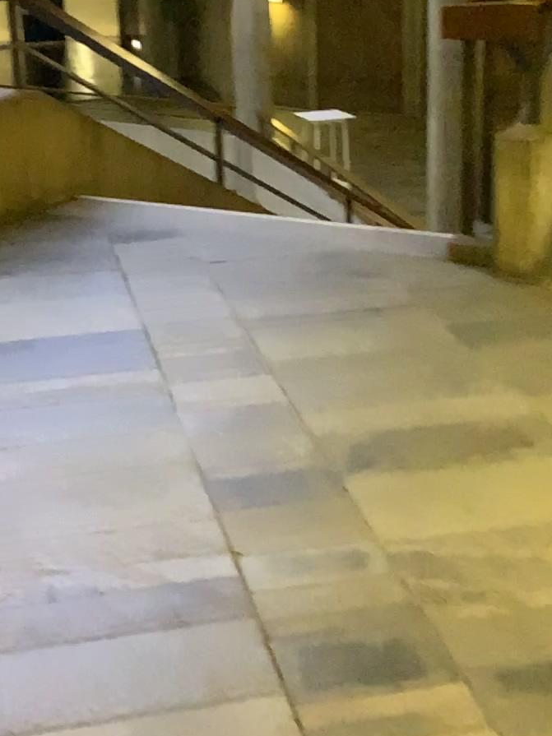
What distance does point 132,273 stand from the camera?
4.69 metres

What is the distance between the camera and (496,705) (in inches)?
88.8

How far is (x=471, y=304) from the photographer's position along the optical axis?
4.25 metres

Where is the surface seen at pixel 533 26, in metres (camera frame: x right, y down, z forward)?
(0.93, -1.23, 4.65)

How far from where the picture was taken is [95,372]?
12.4ft

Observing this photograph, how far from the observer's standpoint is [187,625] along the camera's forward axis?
251cm

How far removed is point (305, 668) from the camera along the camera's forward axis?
2368mm

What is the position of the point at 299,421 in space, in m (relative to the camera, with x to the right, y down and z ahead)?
(0.06, 0.14, 3.41)

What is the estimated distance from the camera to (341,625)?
2.50 meters

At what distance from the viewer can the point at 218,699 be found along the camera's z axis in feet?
7.51

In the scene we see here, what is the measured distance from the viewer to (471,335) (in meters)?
3.98
